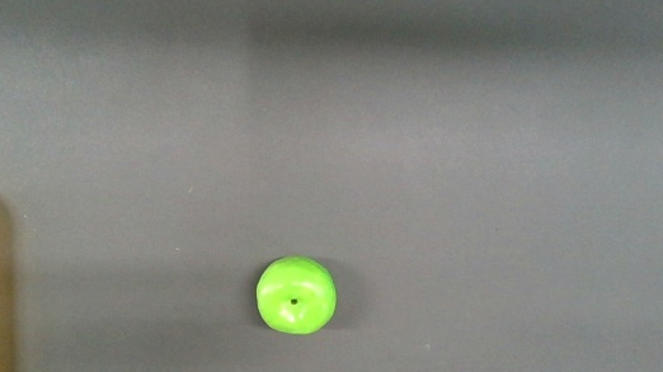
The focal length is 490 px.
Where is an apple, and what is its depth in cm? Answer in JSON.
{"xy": [296, 291], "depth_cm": 46.5}
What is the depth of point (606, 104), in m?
0.501
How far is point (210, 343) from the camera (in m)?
0.544
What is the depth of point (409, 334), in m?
0.541
